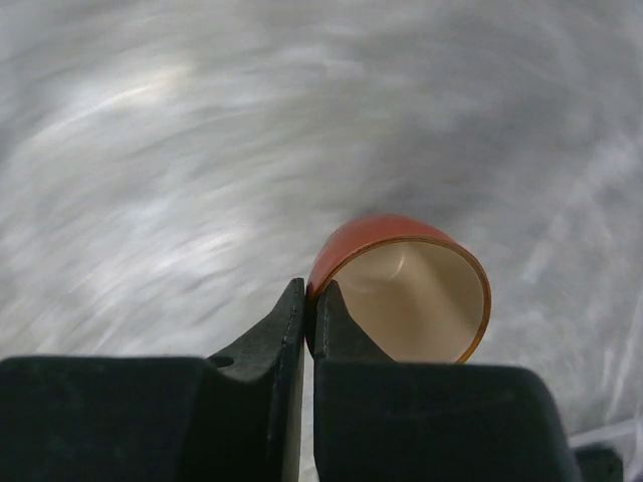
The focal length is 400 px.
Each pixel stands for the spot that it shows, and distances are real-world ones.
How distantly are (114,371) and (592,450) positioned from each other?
0.348 metres

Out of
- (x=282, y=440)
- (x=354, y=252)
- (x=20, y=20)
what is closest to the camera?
(x=282, y=440)

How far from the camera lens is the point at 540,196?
20.6 centimetres

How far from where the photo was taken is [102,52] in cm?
16.5

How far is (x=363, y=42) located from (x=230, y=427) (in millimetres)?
168

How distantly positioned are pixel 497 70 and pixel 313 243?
0.120m

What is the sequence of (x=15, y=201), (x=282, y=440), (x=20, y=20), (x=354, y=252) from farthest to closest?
1. (x=15, y=201)
2. (x=20, y=20)
3. (x=354, y=252)
4. (x=282, y=440)

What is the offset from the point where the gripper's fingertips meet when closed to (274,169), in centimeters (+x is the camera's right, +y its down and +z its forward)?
(-2.1, -5.2, 4.1)

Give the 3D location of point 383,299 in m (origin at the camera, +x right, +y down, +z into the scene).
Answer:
(0.024, 0.027, 0.175)

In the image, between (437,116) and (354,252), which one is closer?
(354,252)

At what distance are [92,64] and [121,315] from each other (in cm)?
12.6

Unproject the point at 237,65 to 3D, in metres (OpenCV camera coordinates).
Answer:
(-0.040, -0.075, 0.171)

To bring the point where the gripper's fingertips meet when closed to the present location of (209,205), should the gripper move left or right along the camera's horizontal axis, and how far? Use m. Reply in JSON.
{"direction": "left", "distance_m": 0.054}

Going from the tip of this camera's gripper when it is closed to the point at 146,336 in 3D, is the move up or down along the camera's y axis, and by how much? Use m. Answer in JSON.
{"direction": "down", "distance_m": 0.036}

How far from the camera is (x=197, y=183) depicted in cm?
19.0

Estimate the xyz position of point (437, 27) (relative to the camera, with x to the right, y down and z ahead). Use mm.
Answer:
(47, -93, 172)

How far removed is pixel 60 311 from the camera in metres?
0.210

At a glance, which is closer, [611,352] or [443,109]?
[443,109]

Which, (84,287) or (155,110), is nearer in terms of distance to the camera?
(155,110)

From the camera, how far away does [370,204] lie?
20.1 centimetres

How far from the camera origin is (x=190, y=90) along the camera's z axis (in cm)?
17.4

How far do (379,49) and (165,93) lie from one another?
0.316ft

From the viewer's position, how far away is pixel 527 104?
188 mm

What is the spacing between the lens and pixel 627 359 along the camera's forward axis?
0.255 metres

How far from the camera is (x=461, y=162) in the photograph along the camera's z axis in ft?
0.642

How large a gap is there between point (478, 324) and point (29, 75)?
21.2cm

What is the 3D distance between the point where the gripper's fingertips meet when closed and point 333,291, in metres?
0.023
